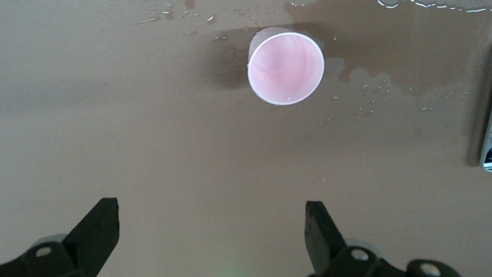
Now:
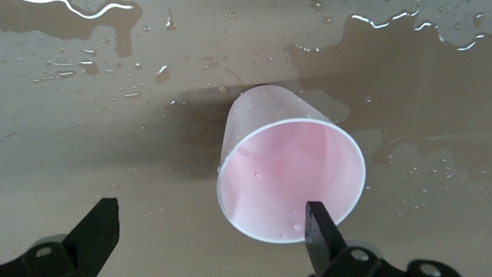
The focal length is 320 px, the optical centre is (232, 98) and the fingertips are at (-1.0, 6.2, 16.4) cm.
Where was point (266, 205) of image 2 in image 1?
[273, 90]
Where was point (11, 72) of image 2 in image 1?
[123, 18]
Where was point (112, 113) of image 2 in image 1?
[180, 43]
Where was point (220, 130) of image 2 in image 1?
[244, 55]
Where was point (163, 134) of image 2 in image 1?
[210, 58]
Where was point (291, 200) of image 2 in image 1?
[286, 89]
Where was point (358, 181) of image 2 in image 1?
[321, 71]
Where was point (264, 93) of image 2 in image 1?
[271, 28]
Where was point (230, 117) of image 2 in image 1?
[252, 44]
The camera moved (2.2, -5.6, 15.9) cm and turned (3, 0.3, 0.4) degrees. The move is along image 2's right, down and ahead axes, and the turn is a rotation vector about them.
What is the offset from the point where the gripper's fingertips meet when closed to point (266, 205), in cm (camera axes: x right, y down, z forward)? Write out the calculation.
Match in image 1: (273, 90)
Lens distortion: small
With the camera's turn undone = (273, 90) rotated by (-3, -0.3, -0.4) degrees = (271, 106)
Shift in y = 106 - 205 = -99 px
Pixels from centre = 106 - 98 = 8 px
Depth = (focal length * move down - pixels from centre * move ahead) / shift = (320 * (-5.6) - 8 * 15.9) / (-99) = (-1792 - 127.2) / (-99) = -1919.2 / (-99) = 19.4 cm
Right of the camera = (x - centre x) * depth / focal length = (266 - 232) * 19.4 / 320 = 2.1 cm
Down from the camera = (y - centre y) * depth / focal length = (205 - 98) * 19.4 / 320 = 6.5 cm
From the fingertips = (right, down, depth) - fingertips = (2.1, 6.5, 19.4) - (-1.0, 6.2, 16.4) = (3.1, 0.3, 3.0) cm
Between the fingers? no
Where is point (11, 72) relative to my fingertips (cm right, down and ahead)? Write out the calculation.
Match in image 1: (123, 18)
Lens distortion: small
With the camera's turn undone = (123, 18) rotated by (-3, -0.3, -0.4) degrees = (122, 36)
Shift in x = 122 - 11 = 111 px
Pixels from centre = 122 - 232 = -110 px
Depth = (focal length * move right - pixels from centre * move ahead) / shift = (320 * 2.2 - (-110) * 15.9) / 111 = (704 - (-1749)) / 111 = 2453 / 111 = 22.1 cm
Right of the camera ≈ -15.5 cm
Down from the camera ≈ -1.8 cm
From the fingertips = (right, down, depth) - fingertips = (-15.5, -1.8, 22.1) - (-1.0, 6.2, 16.4) = (-14.5, -8.0, 5.7) cm
Between the fingers? no
